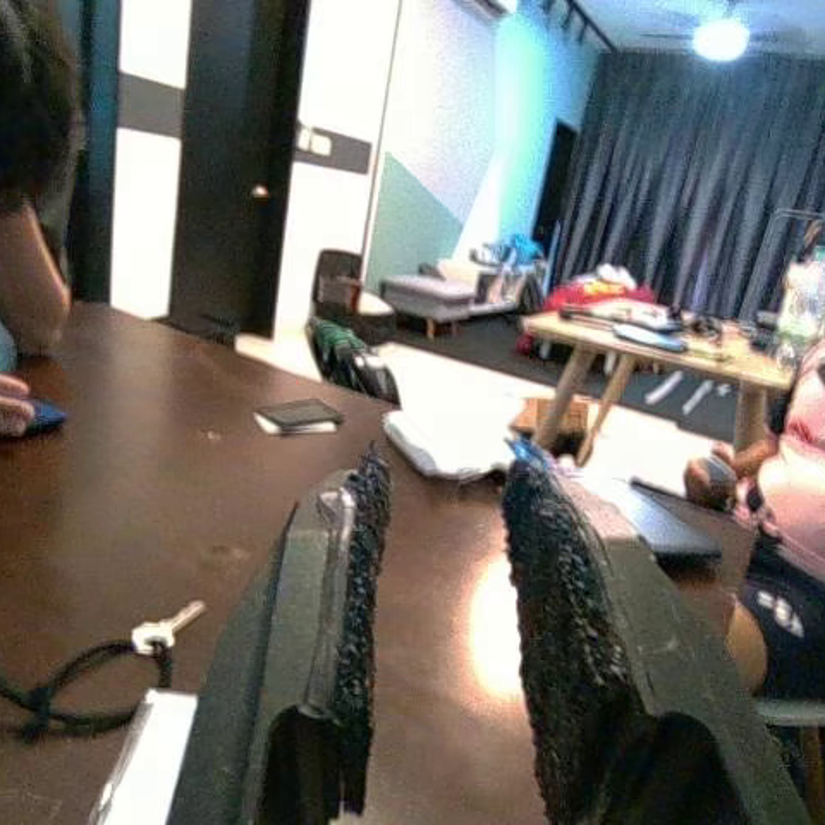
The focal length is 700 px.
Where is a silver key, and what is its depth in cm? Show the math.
Position in the image: (150, 631)
Edges: (133, 645), (196, 618)
Span in the image = sqrt((196 - 133)^2 + (645 - 618)^2) = 69 px
Physical span: about 3.9 cm
Depth = focal length * physical span / span in the image = 700 * 3.9 / 69 = 39.6 cm
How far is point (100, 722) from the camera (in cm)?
32.0
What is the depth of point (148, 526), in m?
0.497
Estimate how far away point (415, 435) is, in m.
0.676
